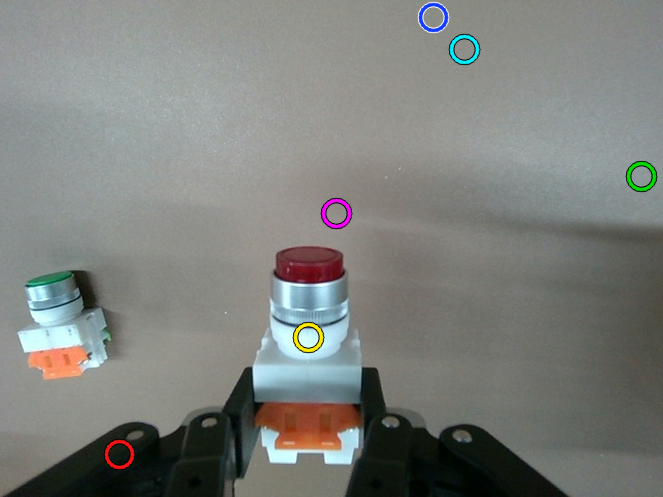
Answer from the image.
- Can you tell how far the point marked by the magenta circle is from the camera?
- Estimated at 25 cm.
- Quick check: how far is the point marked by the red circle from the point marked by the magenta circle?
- Looks like 18 cm.
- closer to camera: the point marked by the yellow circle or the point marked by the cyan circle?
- The point marked by the yellow circle, by the look of it.
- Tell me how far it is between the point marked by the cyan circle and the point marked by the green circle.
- 14 cm or so.
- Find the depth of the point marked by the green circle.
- Around 25 cm.
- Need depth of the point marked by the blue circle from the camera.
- 23 cm from the camera.
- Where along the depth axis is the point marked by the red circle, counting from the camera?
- I'd estimate 10 cm.
